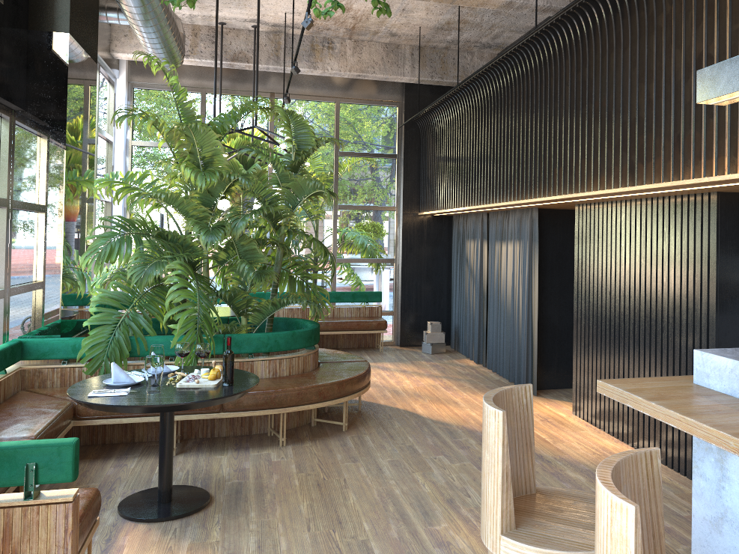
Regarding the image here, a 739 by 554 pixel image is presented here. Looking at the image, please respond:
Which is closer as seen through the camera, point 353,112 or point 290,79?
point 290,79

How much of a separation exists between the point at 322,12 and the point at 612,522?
4.58 m

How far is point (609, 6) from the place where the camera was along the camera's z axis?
4638 mm

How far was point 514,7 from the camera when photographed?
6294mm

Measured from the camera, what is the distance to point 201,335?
5.47 metres

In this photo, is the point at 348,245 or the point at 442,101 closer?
the point at 442,101

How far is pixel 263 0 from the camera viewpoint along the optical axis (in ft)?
25.5

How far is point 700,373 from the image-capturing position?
2.85 m

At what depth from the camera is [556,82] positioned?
5555 millimetres

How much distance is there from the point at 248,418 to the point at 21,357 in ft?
5.88

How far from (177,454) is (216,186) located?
229cm

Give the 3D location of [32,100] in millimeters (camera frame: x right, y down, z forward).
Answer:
(-2658, -1404, 5461)

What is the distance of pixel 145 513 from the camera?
419 cm

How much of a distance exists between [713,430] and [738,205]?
2679mm

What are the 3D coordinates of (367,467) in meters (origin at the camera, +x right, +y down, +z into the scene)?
(-0.01, 1.38, 4.99)

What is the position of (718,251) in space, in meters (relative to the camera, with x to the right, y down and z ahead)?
(2.35, -0.17, 4.29)

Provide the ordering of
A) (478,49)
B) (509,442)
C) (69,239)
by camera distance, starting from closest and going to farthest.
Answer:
(509,442)
(69,239)
(478,49)

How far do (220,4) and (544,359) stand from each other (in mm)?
5684

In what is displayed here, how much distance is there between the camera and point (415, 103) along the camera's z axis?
10.1 metres

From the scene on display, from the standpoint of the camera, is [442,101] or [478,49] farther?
[478,49]

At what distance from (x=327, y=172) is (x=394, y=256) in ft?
5.41

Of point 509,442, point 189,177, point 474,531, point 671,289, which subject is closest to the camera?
point 509,442

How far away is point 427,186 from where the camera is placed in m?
9.75
